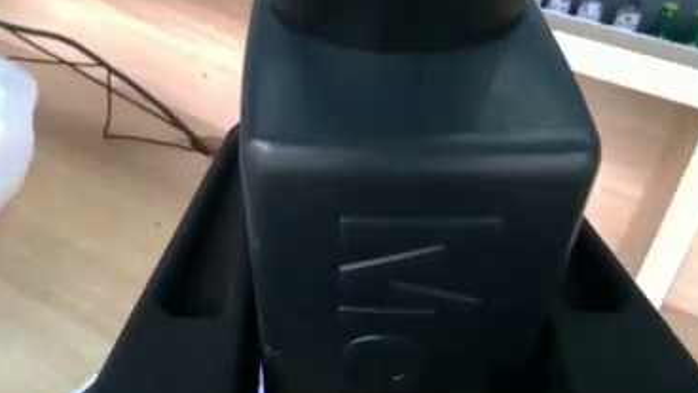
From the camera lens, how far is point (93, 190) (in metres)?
0.44

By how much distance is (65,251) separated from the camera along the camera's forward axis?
37.4 cm

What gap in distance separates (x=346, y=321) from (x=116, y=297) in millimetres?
307

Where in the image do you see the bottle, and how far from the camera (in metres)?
(414, 192), 0.059 metres

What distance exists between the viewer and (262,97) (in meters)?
0.06

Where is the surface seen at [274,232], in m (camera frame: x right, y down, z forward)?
(-0.007, 0.004, 0.063)

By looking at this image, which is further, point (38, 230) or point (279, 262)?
point (38, 230)

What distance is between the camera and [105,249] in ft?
1.26

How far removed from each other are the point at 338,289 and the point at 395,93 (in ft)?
0.07

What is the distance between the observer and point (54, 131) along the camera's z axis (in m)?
0.52

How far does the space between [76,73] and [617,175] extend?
504 millimetres

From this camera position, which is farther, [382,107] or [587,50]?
[587,50]

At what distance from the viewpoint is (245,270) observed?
87 mm

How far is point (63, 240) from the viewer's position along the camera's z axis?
383 millimetres

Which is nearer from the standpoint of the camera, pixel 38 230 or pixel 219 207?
pixel 219 207

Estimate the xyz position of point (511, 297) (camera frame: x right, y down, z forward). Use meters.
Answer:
(0.018, 0.011, 0.070)

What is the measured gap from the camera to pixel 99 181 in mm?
456

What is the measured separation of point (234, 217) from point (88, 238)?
0.33 m
